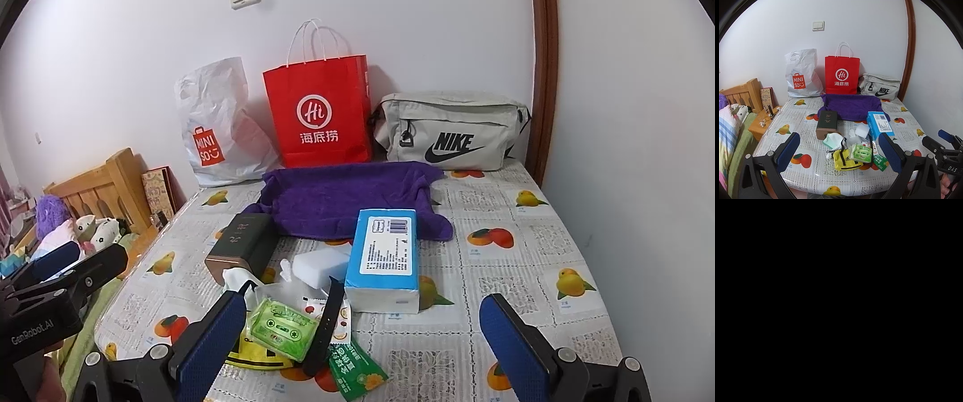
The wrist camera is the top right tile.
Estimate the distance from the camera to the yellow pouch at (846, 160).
10.7in

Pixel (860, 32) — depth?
21.1in

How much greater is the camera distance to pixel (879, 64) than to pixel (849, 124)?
9.1in

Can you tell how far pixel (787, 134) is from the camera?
14.1in

